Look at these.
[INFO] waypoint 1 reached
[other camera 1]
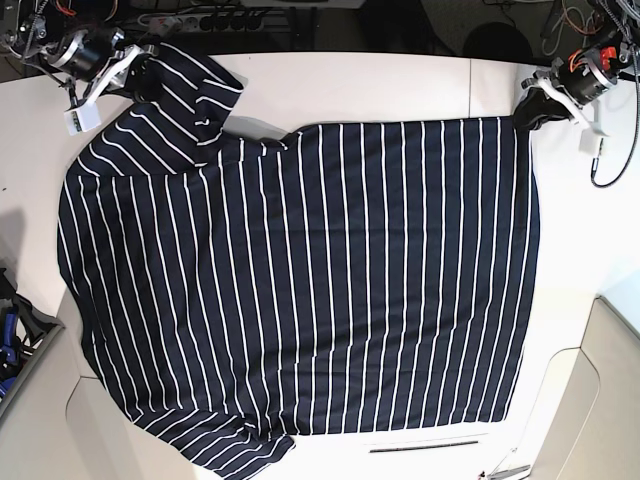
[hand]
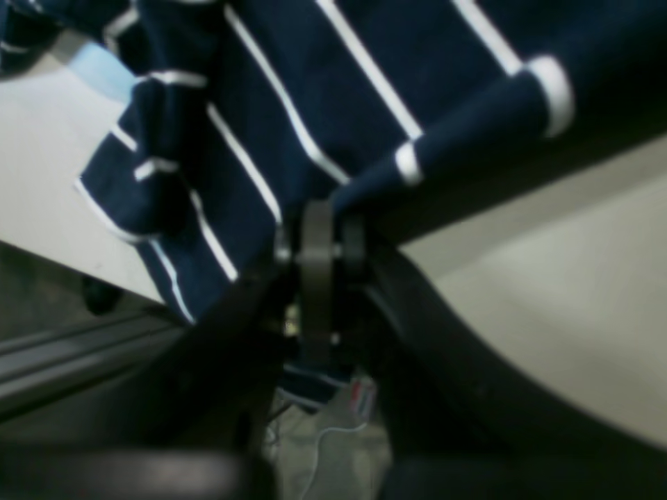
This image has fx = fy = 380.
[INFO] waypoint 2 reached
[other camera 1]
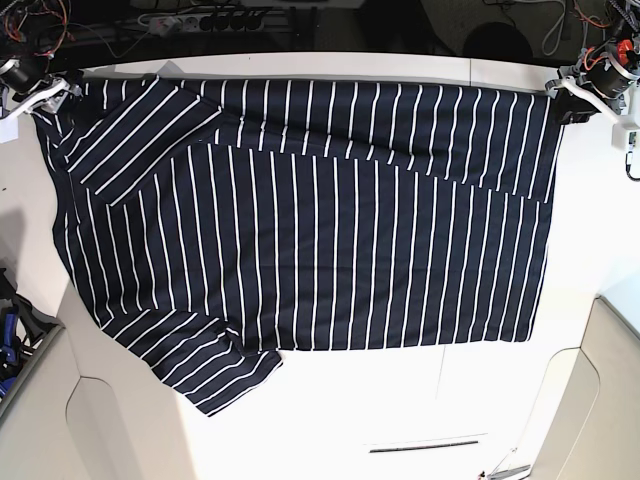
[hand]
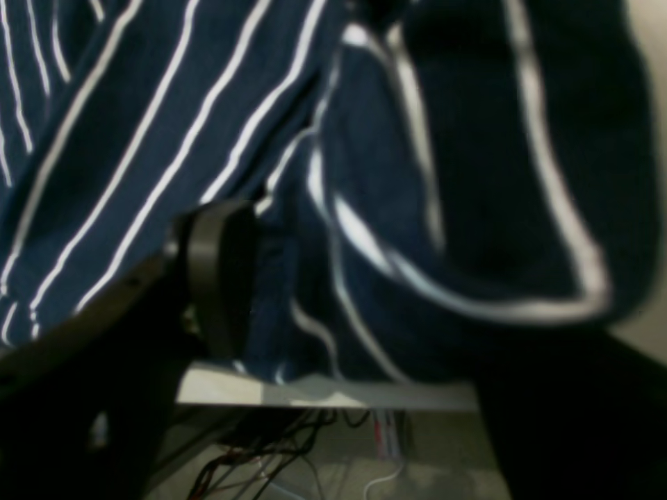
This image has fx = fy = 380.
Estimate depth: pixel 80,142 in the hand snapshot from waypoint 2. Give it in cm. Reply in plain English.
Approximately 15.7 centimeters.
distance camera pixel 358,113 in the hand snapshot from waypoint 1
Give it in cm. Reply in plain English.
About 11.5 centimeters from the camera.
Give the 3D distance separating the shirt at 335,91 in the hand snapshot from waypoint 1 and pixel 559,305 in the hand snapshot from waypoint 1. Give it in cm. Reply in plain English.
Estimated: 8.6 centimeters.
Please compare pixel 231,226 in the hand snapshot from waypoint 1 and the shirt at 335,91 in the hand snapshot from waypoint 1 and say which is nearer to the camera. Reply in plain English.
Pretty sure it's the shirt at 335,91 in the hand snapshot from waypoint 1.
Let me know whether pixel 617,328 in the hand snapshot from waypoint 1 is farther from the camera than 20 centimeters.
no
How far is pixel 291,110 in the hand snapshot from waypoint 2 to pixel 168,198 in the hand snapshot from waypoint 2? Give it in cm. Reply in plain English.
Best guess: 6.0 centimeters.
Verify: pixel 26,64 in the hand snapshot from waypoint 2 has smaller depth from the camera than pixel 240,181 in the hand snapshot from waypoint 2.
no
